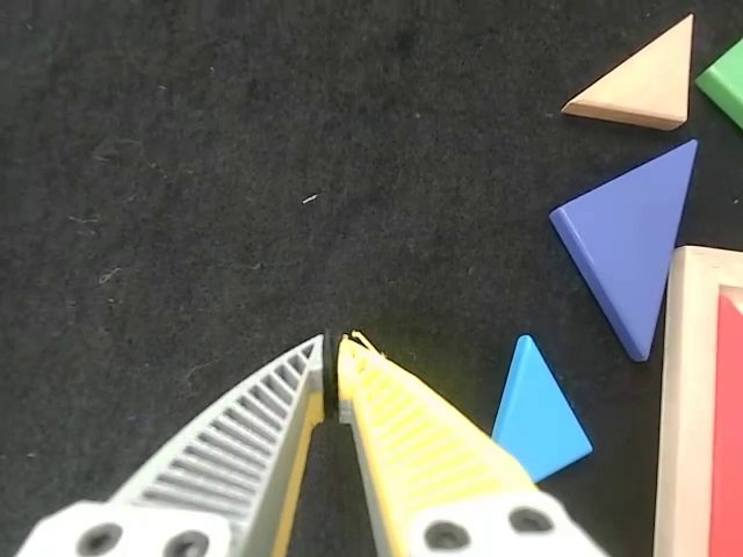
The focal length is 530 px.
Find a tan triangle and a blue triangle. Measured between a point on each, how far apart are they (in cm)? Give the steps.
Tan triangle: pixel (644, 87), depth: about 15.6 cm
Blue triangle: pixel (536, 411), depth: about 13.9 cm
Gap in the image plane: about 9.8 cm
Depth gap = 15.6 - 13.9 = 1.7 cm
Distance = sqrt(gap in the image plane^2 + depth gap^2) = sqrt(9.8^2 + 1.7^2) = 9.9 cm
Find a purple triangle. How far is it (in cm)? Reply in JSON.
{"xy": [633, 238], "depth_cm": 14.8}
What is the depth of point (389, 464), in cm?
9.2
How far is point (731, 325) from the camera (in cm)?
14.5
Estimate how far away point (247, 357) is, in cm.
14.9
